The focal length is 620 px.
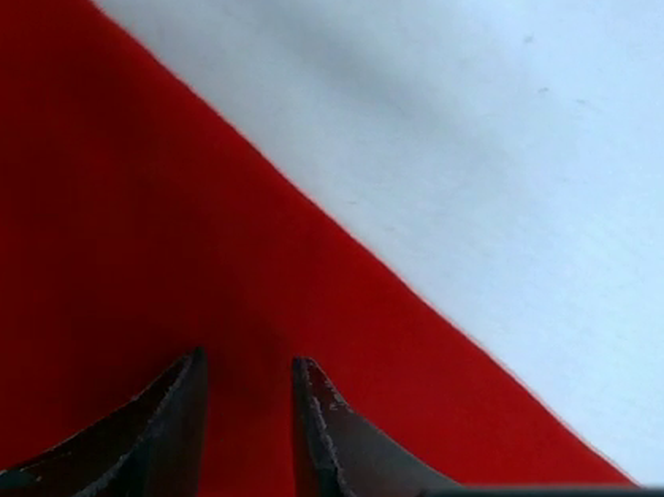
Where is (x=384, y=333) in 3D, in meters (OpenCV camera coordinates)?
(0.015, 0.025, 0.180)

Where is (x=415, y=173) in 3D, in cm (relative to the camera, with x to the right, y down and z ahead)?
(2.2, -2.0, 16.9)

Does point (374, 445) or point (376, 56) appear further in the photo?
point (376, 56)

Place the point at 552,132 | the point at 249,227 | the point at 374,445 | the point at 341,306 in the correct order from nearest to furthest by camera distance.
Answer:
the point at 374,445
the point at 249,227
the point at 341,306
the point at 552,132

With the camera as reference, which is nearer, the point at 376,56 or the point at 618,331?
the point at 376,56

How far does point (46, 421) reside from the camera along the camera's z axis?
13.4cm

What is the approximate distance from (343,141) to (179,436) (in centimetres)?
8.2

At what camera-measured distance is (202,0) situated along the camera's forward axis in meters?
0.126

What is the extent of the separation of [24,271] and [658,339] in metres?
0.243

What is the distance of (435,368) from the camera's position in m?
0.195

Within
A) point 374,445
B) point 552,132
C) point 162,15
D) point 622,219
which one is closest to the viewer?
point 374,445

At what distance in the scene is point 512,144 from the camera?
185 millimetres

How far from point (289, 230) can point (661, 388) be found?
20.8 centimetres

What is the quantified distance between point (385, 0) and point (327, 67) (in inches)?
0.82

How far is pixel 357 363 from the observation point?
0.178 m

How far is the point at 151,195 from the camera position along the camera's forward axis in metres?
0.132

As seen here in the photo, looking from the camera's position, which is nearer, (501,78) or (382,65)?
(382,65)

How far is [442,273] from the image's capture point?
0.609 feet

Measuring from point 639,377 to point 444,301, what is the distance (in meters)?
0.126

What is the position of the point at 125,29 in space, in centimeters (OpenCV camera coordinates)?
(-4.0, -4.3, 12.0)

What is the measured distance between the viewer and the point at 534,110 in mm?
185

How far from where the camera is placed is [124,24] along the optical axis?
0.119m

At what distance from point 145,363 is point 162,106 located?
0.059m
